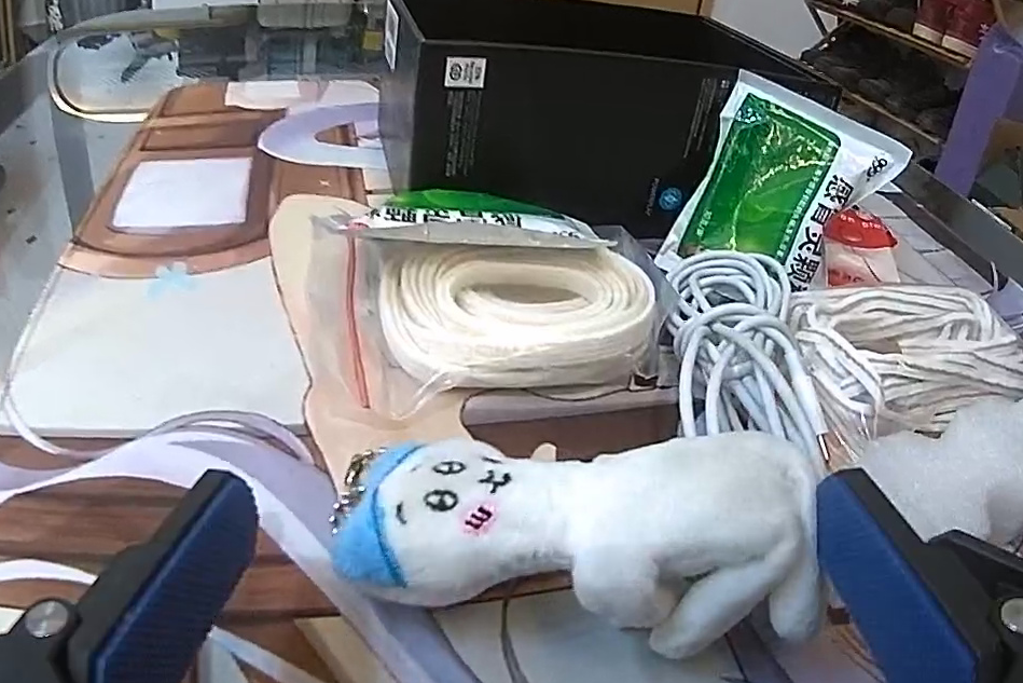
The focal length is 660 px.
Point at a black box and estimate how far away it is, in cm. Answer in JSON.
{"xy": [584, 111], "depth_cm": 22.2}
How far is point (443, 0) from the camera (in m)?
0.291
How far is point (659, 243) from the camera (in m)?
0.260
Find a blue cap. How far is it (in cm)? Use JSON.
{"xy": [363, 555], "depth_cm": 10.8}
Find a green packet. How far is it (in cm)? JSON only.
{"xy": [429, 214], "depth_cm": 18.7}
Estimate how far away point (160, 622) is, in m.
0.067
